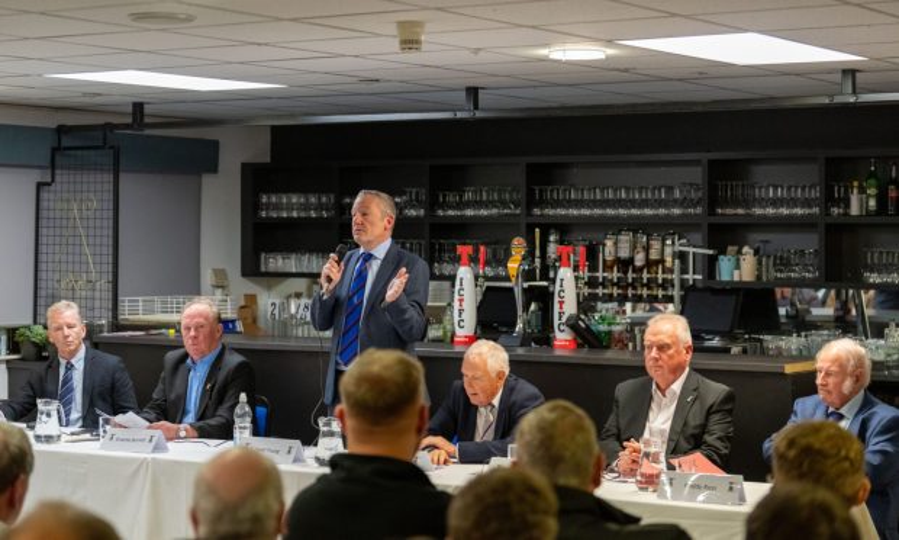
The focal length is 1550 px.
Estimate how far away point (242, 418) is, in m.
6.54
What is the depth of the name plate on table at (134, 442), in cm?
599.2
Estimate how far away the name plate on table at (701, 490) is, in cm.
490.2
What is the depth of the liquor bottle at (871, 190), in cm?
1000.0
